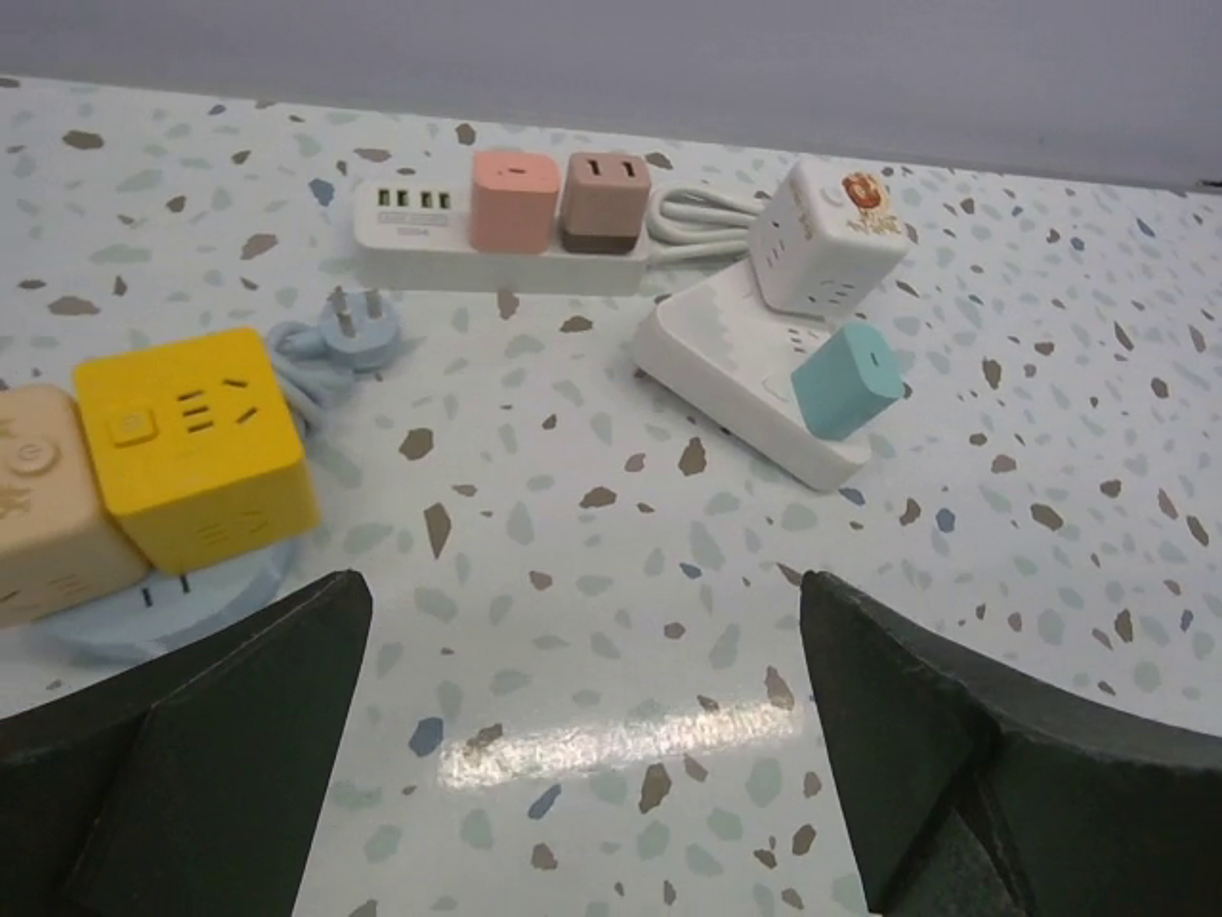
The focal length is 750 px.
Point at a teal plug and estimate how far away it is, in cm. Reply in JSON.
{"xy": [846, 377], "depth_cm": 35.2}
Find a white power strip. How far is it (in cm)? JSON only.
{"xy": [716, 354], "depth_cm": 37.1}
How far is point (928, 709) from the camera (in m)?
0.089
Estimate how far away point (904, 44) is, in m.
0.514
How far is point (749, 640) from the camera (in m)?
0.351
